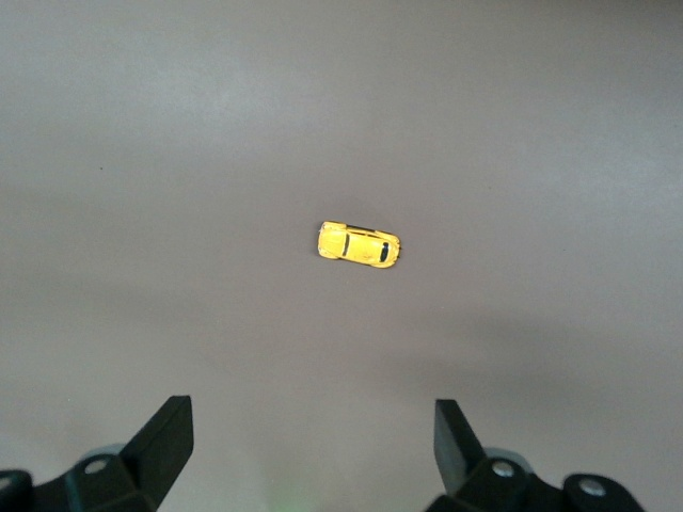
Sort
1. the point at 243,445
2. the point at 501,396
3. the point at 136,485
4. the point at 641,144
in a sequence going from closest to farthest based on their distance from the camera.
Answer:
the point at 136,485 < the point at 641,144 < the point at 501,396 < the point at 243,445

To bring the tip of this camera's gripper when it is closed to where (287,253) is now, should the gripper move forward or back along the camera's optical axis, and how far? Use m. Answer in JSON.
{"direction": "forward", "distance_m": 0.399}

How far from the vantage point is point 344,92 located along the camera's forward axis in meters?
0.521

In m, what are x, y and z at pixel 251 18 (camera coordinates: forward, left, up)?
(0.512, 0.116, 0.299)

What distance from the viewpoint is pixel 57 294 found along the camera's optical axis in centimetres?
59.3

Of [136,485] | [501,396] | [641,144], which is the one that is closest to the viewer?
[136,485]

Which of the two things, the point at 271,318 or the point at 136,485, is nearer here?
the point at 136,485

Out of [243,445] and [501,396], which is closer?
[501,396]

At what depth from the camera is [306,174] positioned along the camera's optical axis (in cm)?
54.2

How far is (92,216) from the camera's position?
1.867 ft

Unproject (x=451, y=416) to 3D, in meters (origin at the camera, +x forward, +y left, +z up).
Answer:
(0.131, -0.034, -0.051)

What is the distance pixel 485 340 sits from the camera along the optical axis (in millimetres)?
566

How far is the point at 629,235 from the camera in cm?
53.0

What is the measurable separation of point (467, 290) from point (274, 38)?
0.410 m

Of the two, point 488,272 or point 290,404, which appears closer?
point 488,272

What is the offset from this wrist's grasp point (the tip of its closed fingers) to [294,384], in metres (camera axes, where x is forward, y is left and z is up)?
(0.431, 0.061, -0.123)

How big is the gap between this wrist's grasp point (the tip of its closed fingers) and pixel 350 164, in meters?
0.415

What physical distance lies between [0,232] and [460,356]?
0.672m

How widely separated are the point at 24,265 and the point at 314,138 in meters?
0.456

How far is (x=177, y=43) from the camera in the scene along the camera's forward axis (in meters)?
0.523

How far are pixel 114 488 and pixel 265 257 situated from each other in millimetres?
471

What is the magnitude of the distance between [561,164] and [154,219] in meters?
0.543

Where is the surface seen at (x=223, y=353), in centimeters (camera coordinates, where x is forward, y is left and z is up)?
(59.3, 17.3, -13.8)

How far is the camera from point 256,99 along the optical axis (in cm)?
52.9

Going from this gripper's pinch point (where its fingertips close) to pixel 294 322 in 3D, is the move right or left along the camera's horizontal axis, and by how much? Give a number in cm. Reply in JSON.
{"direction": "left", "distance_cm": 5.9}

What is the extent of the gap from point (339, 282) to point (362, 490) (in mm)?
323

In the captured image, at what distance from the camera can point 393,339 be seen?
57.4cm
